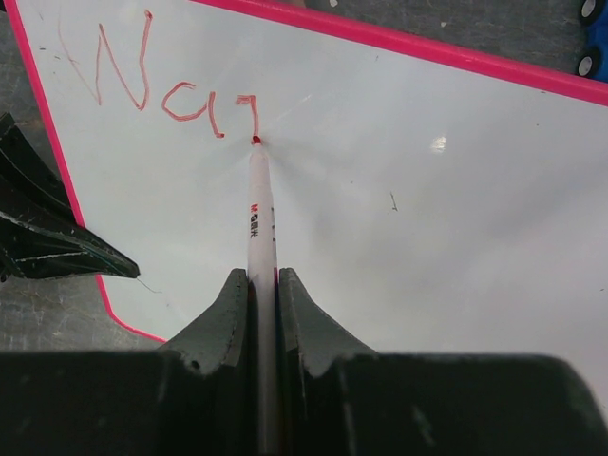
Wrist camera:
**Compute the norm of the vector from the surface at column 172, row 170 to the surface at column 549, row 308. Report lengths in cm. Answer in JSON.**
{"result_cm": 20.5}

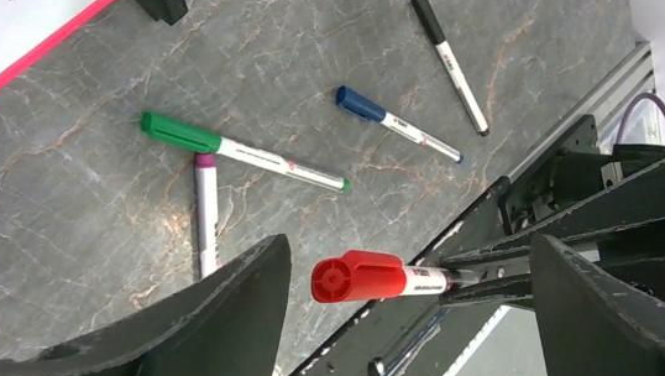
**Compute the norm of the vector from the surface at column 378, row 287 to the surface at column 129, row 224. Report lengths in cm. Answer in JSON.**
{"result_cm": 18.3}

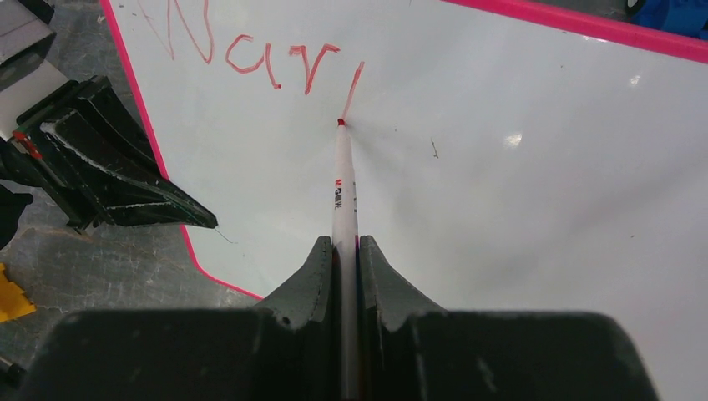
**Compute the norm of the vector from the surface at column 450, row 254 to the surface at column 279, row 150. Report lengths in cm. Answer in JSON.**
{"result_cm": 12.2}

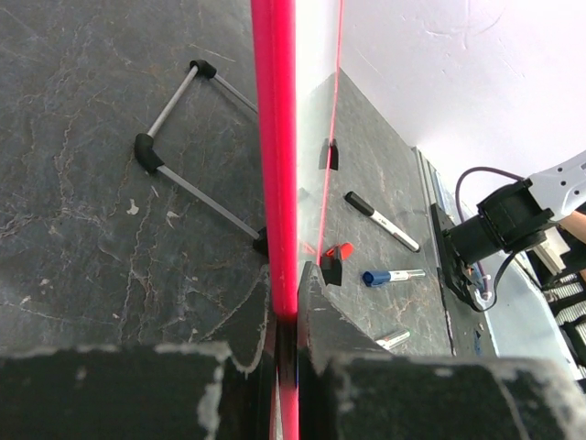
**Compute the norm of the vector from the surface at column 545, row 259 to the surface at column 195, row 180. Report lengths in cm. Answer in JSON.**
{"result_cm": 155.7}

